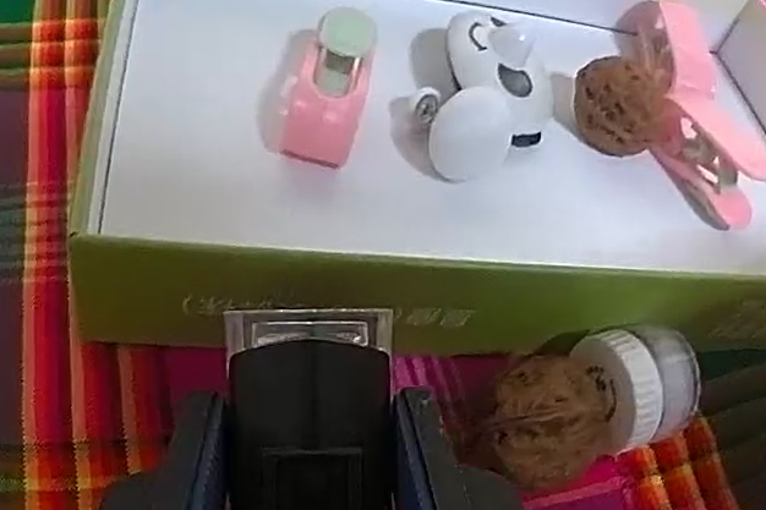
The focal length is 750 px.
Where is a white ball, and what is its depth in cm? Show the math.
Pixel: (469, 137)
Endpoints: (463, 88), (476, 179)
Size in the image = sqrt((476 - 463)**2 + (179 - 88)**2) = 92 px
Real size ~ 2.5 cm
Distance from the camera = focal length * real size / size in the image = 750 * 2.5 / 92 = 20.4 cm
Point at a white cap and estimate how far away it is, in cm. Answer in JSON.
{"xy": [651, 385], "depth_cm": 14.1}
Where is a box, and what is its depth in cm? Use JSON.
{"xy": [465, 310], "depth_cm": 15.1}
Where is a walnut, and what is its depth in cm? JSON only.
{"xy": [614, 110], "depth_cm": 21.0}
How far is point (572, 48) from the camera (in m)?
0.259
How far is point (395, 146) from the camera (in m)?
0.208
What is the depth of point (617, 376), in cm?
14.6
